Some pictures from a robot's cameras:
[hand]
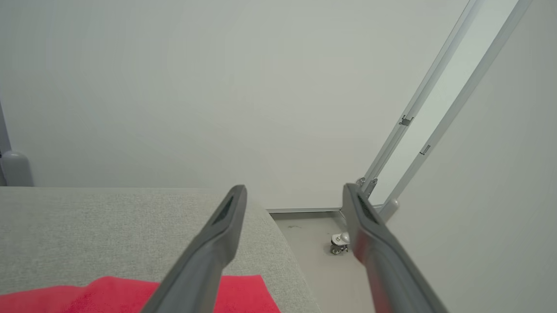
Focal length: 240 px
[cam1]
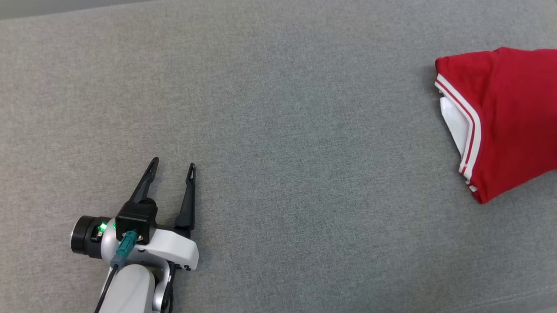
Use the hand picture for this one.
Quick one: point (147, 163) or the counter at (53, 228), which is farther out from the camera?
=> Point (147, 163)
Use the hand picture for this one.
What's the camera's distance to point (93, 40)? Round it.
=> 44 cm
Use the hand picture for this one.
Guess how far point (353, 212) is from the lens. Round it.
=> 9 cm
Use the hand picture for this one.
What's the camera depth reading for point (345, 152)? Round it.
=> 72 cm
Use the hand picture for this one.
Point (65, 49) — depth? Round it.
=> 43 cm
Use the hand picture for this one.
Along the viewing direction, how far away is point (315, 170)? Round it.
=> 73 cm
